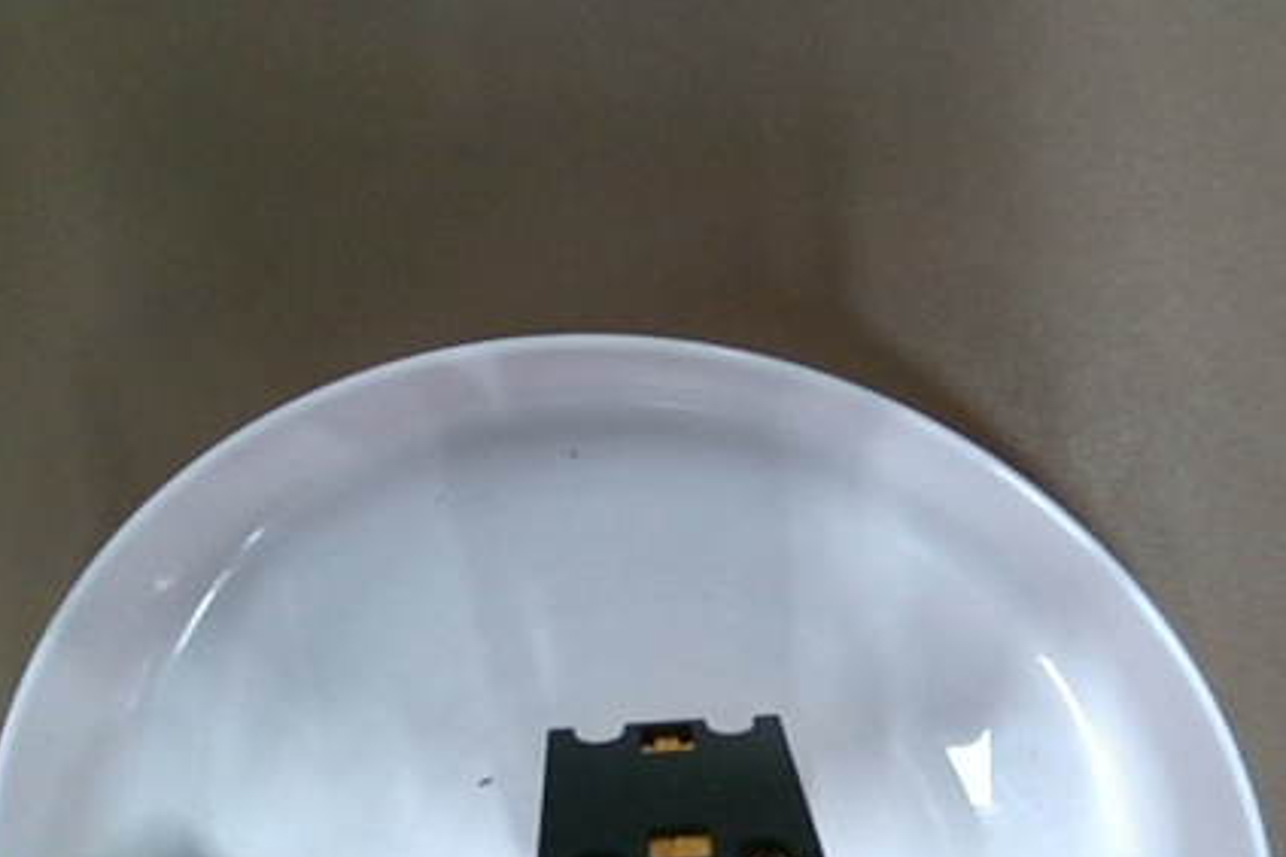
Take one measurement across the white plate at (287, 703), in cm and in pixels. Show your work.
True span ≈ 16.7 cm
Opposite edges: (0, 742), (1209, 694)
Span in pixels = √((1209 - 0)² + (742 - 694)²) = 1210 px
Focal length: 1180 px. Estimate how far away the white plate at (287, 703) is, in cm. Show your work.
Distance = focal length × true span / span in pixels = 1180 × 16.7 / 1210 = 16.3 cm
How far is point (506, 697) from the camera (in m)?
0.174
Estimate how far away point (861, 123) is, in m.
0.160
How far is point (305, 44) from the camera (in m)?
0.161
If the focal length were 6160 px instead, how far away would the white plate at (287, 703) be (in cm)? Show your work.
Distance = focal length × true span / span in pixels = 6160 × 16.7 / 1210 = 85.0 cm
